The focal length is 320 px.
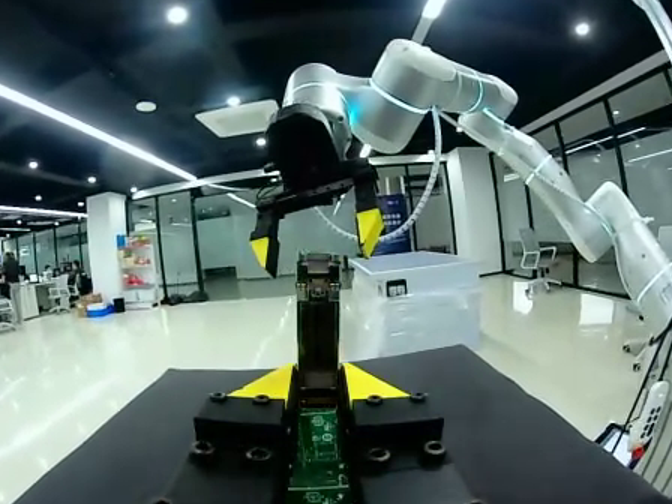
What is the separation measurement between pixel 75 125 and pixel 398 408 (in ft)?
11.602

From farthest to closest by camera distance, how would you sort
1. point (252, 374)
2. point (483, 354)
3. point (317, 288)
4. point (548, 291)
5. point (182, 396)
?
point (548, 291)
point (483, 354)
point (252, 374)
point (182, 396)
point (317, 288)

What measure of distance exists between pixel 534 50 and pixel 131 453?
3.842 meters

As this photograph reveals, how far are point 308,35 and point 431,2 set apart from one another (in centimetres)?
114.9

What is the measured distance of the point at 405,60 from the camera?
364 millimetres

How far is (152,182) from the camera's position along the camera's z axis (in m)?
5.323

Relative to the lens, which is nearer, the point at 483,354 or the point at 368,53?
the point at 483,354

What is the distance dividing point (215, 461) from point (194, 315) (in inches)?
202.05

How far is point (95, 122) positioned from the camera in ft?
8.914

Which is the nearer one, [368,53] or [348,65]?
[368,53]

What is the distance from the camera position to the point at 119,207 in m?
5.223

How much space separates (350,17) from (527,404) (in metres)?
2.680

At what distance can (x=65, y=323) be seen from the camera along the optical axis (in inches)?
155.25

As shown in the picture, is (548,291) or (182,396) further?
(548,291)

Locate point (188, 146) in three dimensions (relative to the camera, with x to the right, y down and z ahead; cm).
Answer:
(-219.2, -157.4, 414.9)

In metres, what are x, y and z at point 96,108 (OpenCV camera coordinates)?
(-2.640, -1.586, 2.480)

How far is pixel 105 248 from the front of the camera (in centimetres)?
486.2

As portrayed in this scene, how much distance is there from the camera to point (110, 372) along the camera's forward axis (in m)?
2.273

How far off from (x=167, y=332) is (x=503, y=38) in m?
5.176

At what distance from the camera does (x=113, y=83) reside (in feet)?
7.122

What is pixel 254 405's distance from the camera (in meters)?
0.083

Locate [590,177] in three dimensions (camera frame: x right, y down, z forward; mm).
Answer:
(3599, -1026, 3292)

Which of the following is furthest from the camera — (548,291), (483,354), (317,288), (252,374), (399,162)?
(399,162)
